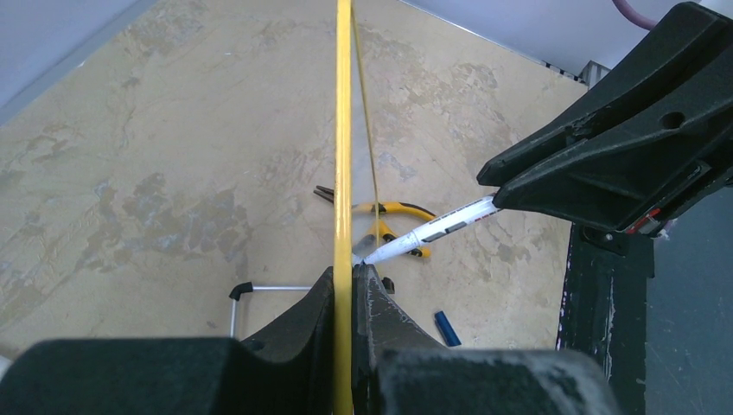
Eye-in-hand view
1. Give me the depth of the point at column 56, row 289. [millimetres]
approx. 362 millimetres
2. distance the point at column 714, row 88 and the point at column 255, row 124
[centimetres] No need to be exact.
approx. 46 centimetres
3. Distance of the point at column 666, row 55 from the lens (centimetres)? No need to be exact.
approx. 17 centimetres
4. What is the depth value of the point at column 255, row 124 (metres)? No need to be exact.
approx. 0.49 metres
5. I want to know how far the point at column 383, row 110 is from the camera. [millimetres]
approx. 551 millimetres
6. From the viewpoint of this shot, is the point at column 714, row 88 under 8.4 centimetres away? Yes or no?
no
